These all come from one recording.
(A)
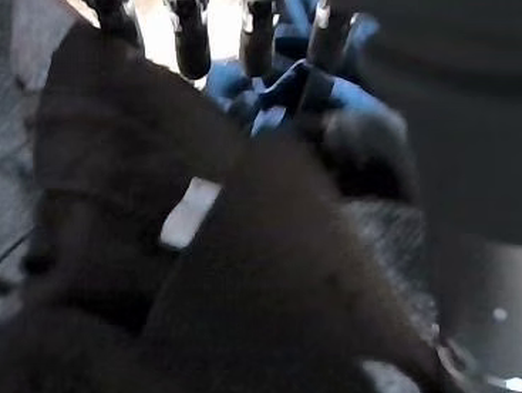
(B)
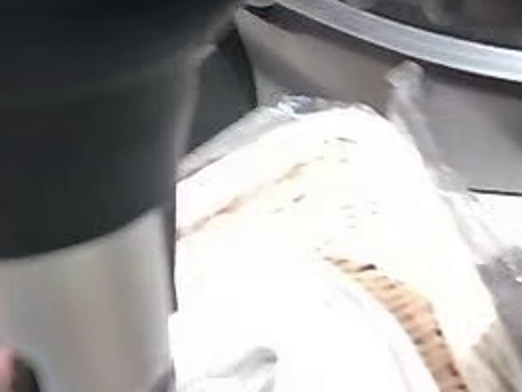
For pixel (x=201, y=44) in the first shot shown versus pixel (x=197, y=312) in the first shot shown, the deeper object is pixel (x=201, y=44) in the first shot shown.
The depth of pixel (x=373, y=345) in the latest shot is 7.9 inches.
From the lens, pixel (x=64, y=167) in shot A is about 5.1 inches away.
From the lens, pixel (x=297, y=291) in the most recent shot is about 8.9 inches away.
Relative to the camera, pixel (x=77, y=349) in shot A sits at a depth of 3.5 inches.
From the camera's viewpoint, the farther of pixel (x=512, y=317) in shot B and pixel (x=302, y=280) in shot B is pixel (x=302, y=280) in shot B.
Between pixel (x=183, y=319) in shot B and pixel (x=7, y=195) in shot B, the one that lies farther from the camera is pixel (x=183, y=319) in shot B.
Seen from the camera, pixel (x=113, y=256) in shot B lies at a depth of 2.6 inches.
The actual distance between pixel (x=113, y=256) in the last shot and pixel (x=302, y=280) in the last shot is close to 6.3 inches.
